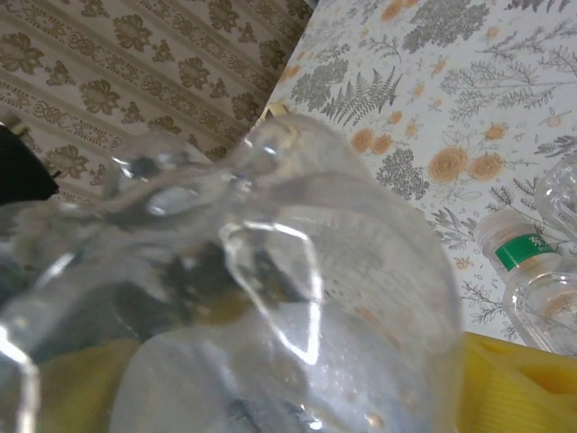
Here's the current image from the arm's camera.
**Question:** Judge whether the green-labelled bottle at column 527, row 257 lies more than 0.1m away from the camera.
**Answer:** Yes.

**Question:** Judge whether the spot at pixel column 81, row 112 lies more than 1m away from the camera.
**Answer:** No.

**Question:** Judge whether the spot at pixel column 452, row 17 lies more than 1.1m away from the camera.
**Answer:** No.

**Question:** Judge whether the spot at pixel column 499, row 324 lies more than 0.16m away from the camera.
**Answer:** Yes.

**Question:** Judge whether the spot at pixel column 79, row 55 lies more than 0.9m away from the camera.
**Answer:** No.

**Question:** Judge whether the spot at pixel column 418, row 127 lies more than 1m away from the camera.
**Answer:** No.

